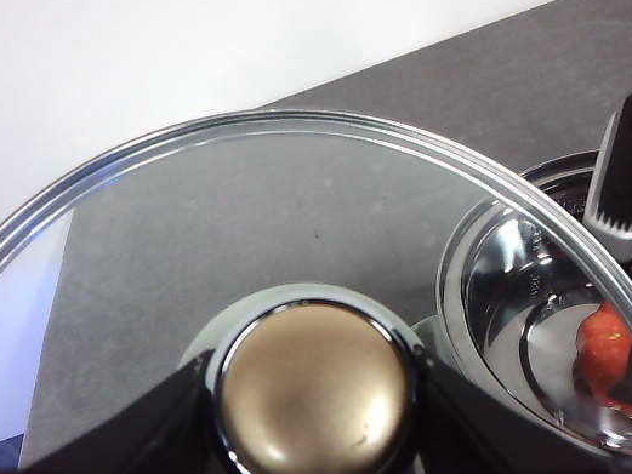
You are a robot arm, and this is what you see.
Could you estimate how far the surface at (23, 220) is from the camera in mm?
148

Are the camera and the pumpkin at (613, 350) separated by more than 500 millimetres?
no

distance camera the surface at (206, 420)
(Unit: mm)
112

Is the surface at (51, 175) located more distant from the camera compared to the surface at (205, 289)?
yes

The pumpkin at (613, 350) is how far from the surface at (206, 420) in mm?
317

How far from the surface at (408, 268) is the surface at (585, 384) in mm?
223

